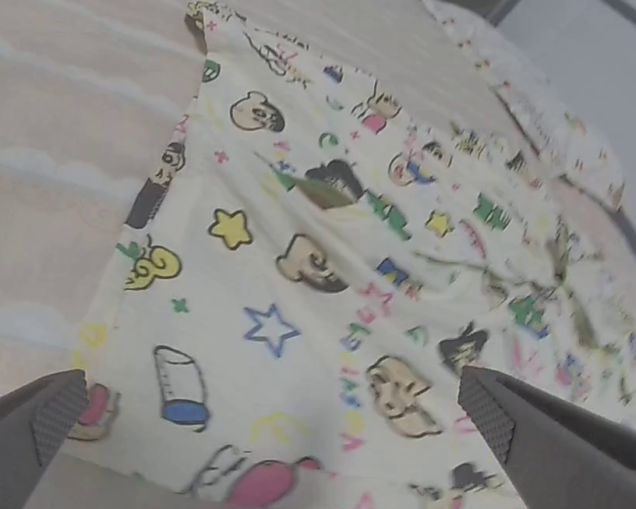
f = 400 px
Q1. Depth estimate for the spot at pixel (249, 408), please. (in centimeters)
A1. 15.6cm

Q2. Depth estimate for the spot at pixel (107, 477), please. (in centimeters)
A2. 11.8cm

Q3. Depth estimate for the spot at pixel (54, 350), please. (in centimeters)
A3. 12.9cm

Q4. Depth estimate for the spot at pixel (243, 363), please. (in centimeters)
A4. 16.5cm

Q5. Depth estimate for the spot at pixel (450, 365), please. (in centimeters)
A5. 24.8cm

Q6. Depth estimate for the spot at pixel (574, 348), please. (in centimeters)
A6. 38.1cm

